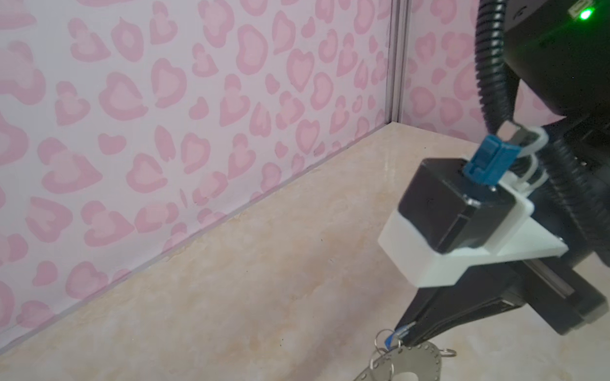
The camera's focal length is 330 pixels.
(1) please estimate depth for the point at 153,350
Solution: 15.4in.
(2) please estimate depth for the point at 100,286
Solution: 19.9in.
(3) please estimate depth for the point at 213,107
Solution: 22.2in.
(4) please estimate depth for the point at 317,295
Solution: 17.5in.
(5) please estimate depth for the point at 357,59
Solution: 30.7in.
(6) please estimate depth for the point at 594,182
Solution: 6.9in.
